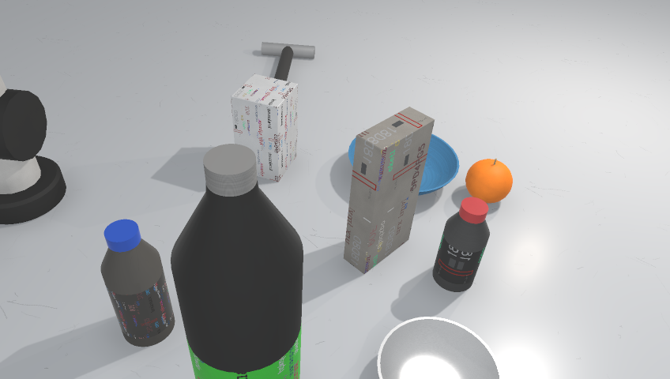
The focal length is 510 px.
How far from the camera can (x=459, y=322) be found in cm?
59.5

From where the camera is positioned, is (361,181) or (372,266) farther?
(372,266)

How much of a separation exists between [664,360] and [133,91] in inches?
35.60

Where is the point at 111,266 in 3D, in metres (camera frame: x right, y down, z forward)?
(-0.208, 0.072, 0.478)

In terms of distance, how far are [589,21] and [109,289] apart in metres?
1.340

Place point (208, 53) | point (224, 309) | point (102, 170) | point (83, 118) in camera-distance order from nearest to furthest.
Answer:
point (224, 309), point (102, 170), point (83, 118), point (208, 53)

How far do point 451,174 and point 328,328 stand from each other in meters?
0.311

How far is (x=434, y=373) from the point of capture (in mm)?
538

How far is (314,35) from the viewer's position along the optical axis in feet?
3.867

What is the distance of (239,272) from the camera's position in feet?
1.016

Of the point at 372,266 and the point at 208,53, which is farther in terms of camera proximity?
the point at 208,53

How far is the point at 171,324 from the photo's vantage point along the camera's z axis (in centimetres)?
56.0

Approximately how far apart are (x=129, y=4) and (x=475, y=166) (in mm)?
963

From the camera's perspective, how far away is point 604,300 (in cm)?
63.3

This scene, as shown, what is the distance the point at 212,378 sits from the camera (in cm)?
37.6

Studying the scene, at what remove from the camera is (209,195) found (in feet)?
0.986

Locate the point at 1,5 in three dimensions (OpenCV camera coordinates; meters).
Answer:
(-0.777, -0.429, 1.199)
